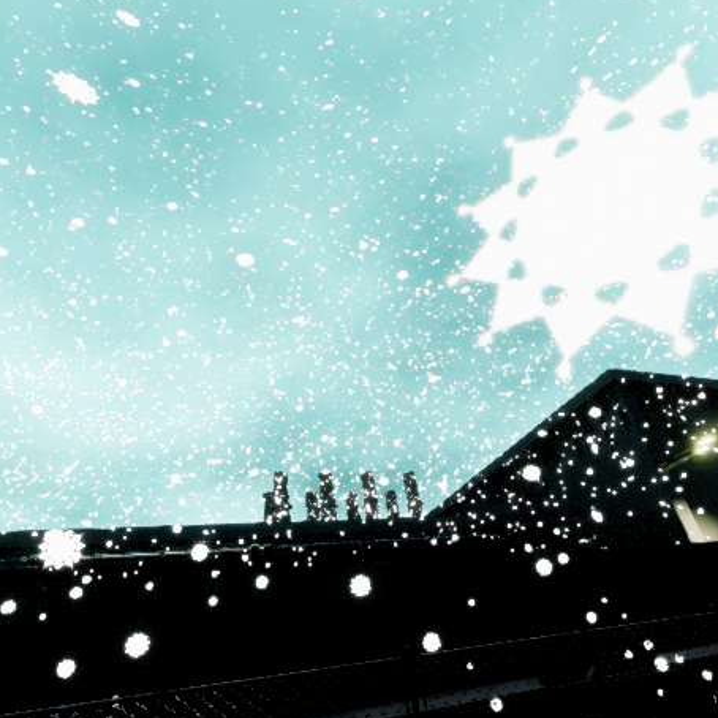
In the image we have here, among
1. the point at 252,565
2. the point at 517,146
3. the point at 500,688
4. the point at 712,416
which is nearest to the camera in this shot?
the point at 517,146

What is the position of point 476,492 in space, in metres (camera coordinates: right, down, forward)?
(9.97, 11.10, 41.35)

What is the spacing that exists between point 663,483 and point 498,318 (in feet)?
99.3

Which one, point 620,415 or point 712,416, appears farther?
point 712,416

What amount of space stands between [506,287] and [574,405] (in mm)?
33421

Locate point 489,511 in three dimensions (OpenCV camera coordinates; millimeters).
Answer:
(10612, 12199, 39727)

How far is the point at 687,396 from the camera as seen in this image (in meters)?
31.1

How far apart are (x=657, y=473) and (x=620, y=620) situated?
673 inches

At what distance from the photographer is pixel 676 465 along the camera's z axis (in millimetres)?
27028

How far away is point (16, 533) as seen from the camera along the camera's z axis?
23387 millimetres

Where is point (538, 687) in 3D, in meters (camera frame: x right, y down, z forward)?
(3.64, 6.58, 9.83)

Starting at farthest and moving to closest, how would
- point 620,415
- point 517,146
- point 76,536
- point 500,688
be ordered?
1. point 620,415
2. point 500,688
3. point 76,536
4. point 517,146

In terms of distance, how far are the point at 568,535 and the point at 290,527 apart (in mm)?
17803

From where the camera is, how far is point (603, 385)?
94.3 ft

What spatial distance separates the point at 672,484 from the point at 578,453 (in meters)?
6.59

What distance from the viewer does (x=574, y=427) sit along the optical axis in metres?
31.9

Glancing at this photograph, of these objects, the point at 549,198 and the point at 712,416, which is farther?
the point at 712,416

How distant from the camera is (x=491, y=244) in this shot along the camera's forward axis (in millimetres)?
220

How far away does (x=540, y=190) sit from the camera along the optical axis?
0.21 meters

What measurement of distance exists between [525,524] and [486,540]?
13.1ft

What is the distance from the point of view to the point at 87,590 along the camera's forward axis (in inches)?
342

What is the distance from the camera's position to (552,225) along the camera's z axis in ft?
0.66

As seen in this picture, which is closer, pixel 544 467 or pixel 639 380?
pixel 639 380
